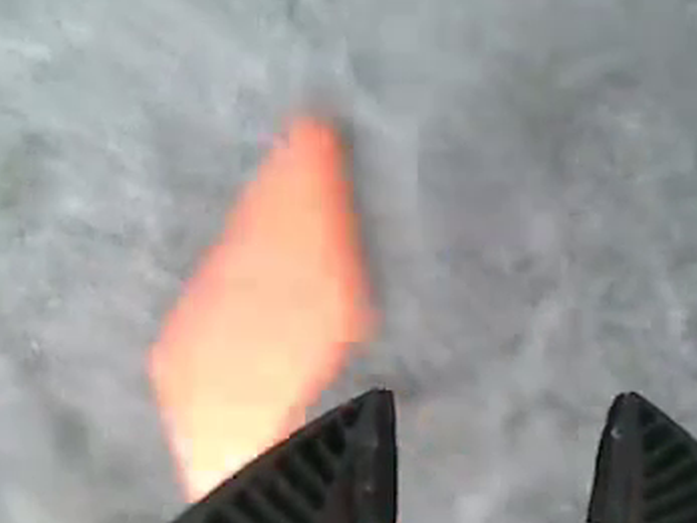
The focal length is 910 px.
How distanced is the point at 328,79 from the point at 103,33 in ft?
0.123

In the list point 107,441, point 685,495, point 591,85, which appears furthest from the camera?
point 107,441

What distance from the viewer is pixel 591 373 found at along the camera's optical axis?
0.157 m

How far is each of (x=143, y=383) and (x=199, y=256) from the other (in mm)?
25

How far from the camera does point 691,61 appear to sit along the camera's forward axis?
0.146m

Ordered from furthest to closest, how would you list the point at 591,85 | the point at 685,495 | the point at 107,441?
the point at 107,441 → the point at 591,85 → the point at 685,495

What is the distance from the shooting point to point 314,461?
0.371 feet

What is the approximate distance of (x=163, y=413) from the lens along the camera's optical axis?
0.546 ft

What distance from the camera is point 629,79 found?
0.147m

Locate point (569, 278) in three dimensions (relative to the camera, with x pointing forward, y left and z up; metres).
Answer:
(0.154, -0.038, -0.003)

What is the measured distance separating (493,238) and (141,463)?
0.075 m

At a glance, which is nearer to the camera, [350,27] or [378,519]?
[378,519]

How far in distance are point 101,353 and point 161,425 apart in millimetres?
17

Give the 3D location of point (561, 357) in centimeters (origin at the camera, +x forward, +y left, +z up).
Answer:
(15.7, -3.7, -1.7)

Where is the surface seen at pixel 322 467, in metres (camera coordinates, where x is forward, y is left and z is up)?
(0.112, 0.003, -0.025)

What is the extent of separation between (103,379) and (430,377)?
0.190ft

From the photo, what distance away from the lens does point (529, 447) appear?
16.0cm

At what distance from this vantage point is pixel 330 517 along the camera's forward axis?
0.105 meters

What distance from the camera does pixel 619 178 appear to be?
15.0 cm

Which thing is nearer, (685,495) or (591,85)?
(685,495)

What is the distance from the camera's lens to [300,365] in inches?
6.40

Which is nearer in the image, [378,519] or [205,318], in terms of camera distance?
[378,519]

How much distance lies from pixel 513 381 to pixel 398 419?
0.021 m
